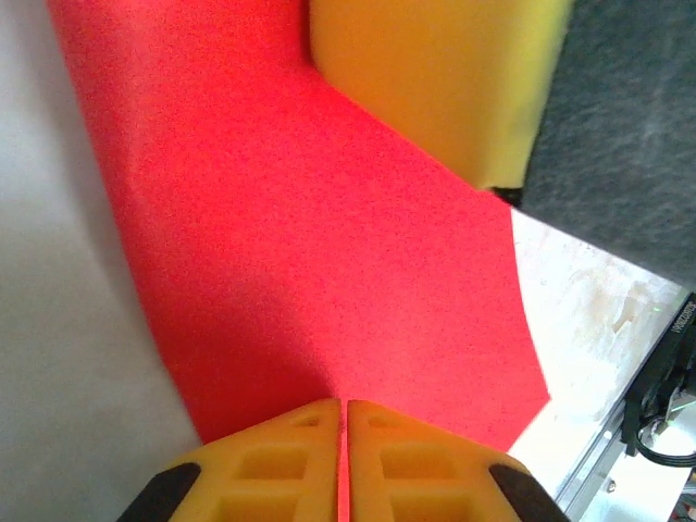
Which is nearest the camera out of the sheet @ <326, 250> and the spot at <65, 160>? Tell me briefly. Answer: The spot at <65, 160> is closer to the camera.
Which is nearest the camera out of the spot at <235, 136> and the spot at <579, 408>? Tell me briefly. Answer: The spot at <235, 136> is closer to the camera.
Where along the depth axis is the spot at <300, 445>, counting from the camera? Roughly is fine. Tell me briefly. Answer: Estimated at 7 centimetres.
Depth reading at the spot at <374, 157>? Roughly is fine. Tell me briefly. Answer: I'd estimate 8 centimetres.
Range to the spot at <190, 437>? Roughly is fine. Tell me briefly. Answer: Approximately 7 centimetres.
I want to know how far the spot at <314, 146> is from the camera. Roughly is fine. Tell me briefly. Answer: 7 centimetres, roughly.
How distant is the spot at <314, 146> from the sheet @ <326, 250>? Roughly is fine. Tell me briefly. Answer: Just about 2 centimetres.
